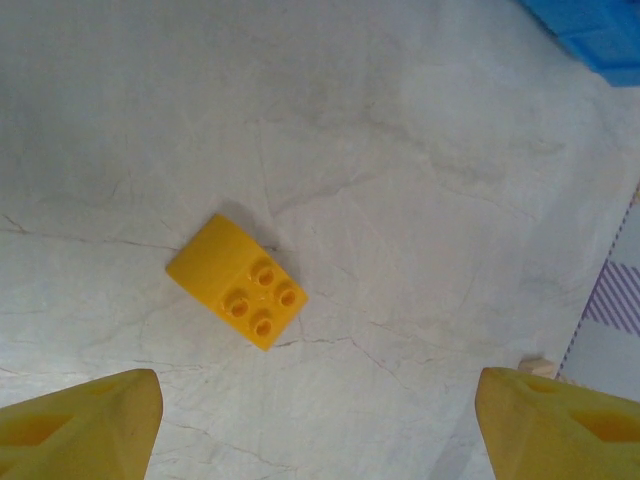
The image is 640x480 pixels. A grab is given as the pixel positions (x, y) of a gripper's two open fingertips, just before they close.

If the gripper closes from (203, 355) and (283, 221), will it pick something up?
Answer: Yes

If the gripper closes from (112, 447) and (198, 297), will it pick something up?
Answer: No

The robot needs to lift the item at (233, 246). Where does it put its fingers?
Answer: [[198, 334], [280, 238]]

